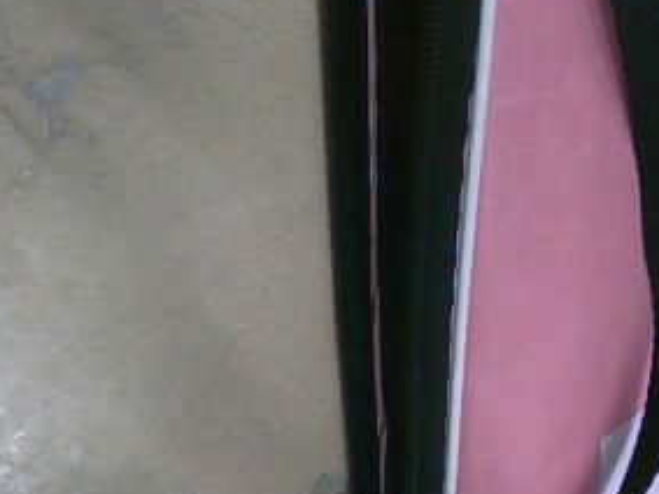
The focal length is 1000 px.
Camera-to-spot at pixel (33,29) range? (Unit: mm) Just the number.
183
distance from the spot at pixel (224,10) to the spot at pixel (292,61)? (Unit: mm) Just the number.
17
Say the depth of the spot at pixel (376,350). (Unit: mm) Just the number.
233
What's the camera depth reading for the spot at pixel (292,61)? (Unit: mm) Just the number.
205
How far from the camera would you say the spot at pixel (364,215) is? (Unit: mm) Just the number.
221
